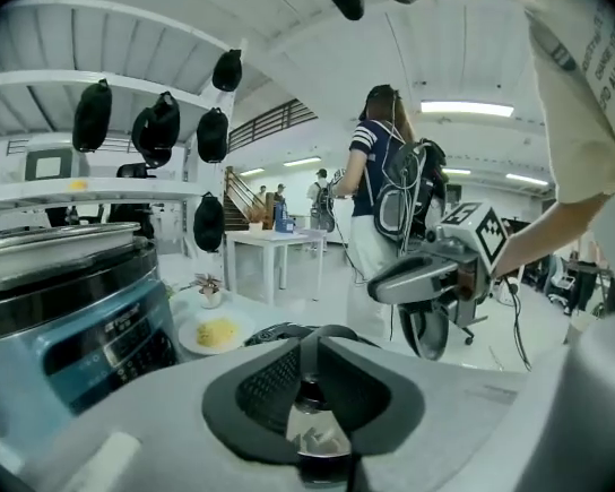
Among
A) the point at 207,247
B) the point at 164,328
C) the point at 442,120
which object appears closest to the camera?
the point at 164,328

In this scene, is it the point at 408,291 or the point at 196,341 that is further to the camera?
the point at 196,341

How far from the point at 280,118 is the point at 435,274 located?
516.4cm

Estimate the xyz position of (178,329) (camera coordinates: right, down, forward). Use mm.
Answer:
(-273, 173, 286)

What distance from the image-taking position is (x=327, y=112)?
2.488 m

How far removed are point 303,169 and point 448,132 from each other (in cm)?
376.2

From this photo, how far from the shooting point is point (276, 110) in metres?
3.956

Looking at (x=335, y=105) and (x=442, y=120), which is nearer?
(x=442, y=120)

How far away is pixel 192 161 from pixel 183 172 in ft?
0.403

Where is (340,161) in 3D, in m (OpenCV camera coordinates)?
(0.882, -2.276, 4.278)

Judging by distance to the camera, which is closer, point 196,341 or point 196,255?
point 196,341

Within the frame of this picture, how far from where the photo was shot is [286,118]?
151.56 inches

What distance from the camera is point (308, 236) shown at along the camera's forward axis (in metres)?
1.558

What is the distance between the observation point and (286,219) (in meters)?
1.619

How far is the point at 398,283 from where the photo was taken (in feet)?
0.519

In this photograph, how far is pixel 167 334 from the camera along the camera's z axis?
0.376 ft

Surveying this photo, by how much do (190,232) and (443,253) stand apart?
1.386m

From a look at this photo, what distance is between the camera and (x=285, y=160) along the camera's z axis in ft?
16.647

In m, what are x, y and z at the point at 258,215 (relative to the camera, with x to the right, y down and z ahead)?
(-0.438, -0.274, 1.485)

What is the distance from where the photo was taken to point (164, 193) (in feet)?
2.023

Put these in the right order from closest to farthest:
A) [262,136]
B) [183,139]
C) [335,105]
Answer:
[183,139] < [335,105] < [262,136]

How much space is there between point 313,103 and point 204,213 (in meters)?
2.611

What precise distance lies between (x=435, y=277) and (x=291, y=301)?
1.855m
